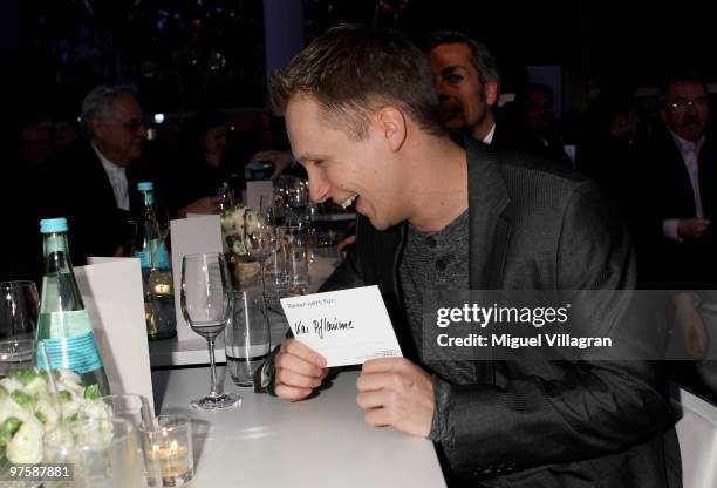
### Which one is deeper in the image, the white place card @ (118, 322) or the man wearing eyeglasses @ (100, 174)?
the man wearing eyeglasses

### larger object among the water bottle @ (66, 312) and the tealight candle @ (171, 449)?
the water bottle

